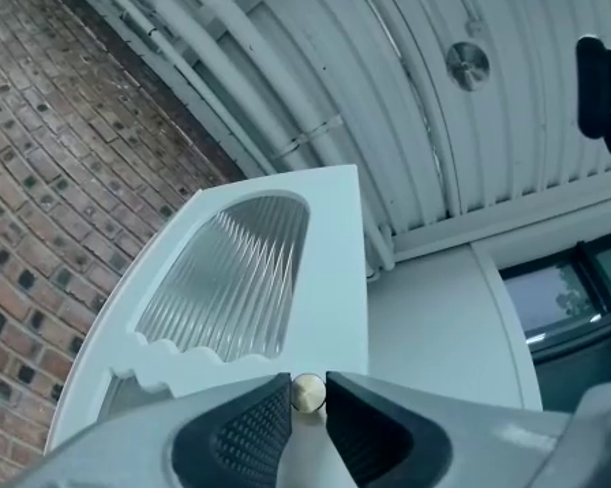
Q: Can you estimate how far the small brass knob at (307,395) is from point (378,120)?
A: 1359mm
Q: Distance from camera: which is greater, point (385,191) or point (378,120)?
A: point (385,191)
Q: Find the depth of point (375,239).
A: 1156mm
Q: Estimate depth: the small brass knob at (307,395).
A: 98mm
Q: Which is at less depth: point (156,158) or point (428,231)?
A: point (156,158)
